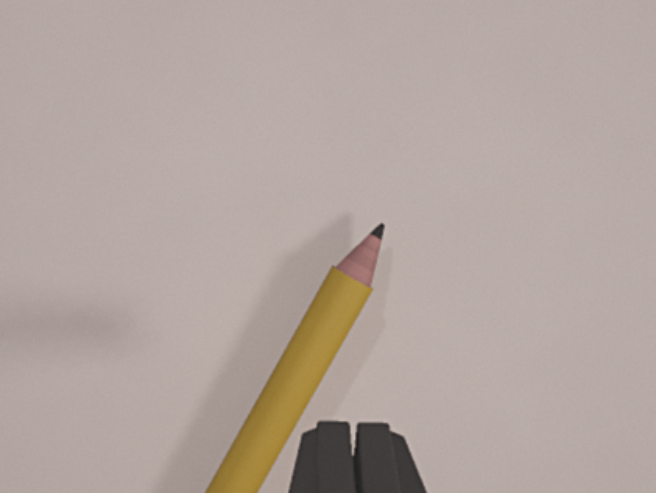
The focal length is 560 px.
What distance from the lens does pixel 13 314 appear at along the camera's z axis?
129 millimetres

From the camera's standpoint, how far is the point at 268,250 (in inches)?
5.32

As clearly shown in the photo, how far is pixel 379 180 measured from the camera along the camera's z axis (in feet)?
0.448

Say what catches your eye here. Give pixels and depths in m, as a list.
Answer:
- marker (281, 403): 0.128 m

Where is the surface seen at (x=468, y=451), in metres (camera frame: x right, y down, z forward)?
(0.037, 0.054, 0.147)

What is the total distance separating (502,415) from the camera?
0.481 ft

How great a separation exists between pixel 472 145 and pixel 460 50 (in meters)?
0.023

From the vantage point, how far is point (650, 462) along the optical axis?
0.153 metres

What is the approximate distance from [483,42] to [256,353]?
0.093 metres

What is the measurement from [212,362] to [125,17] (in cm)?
8.3

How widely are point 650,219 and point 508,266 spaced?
1.53 inches

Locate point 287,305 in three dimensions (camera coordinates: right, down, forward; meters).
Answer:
(-0.010, 0.015, 0.137)

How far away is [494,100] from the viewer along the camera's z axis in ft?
0.453

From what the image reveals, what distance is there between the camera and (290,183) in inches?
5.28

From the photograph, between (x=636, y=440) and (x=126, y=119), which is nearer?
(x=126, y=119)

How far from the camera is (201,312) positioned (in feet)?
0.441
